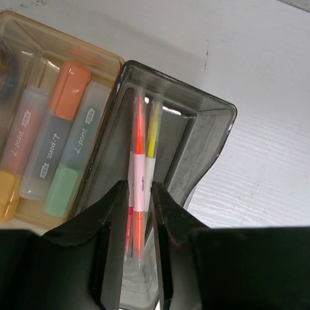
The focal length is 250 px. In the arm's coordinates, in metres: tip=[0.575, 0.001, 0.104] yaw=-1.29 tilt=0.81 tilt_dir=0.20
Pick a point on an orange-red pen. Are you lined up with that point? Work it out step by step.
Orange-red pen: at (137, 129)
Going straight down, the gripper lands at: (136, 173)
Gap right in the image: about 0.001 m
Gap up in the image: about 0.035 m
Image right, in the arm's axes = (cos(yaw), sin(yaw)) = (cos(-1.29), sin(-1.29)) = (0.277, -0.961)
Image up, in the arm's axes = (-sin(yaw), cos(yaw)) = (0.961, 0.277)
Move = gap right * image right + gap up * image up = 0.001 * (0.277, -0.961) + 0.035 * (0.961, 0.277) = (0.034, 0.009) m
Goal = tip + move = (0.575, 0.001) + (0.034, 0.009) = (0.609, 0.010) m
Length of the move = sqrt(0.034^2 + 0.009^2) = 0.035 m
Lined up (within 0.02 m)? 0.035 >= 0.02, so no
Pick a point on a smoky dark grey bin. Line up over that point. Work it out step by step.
Smoky dark grey bin: at (212, 132)
Going straight down, the gripper lands at: (136, 173)
Gap right in the image: about 0.055 m
Gap up in the image: about 0.032 m
Image right, in the arm's axes = (cos(yaw), sin(yaw)) = (cos(-1.29), sin(-1.29)) = (0.277, -0.961)
Image up, in the arm's axes = (-sin(yaw), cos(yaw)) = (0.961, 0.277)
Move = gap right * image right + gap up * image up = 0.055 * (0.277, -0.961) + 0.032 * (0.961, 0.277) = (0.046, -0.044) m
Goal = tip + move = (0.575, 0.001) + (0.046, -0.044) = (0.621, -0.043) m
Length of the move = sqrt(0.046^2 + (-0.044)^2) = 0.064 m
Lined up before moving (within 0.02 m)? 0.064 >= 0.02, so no
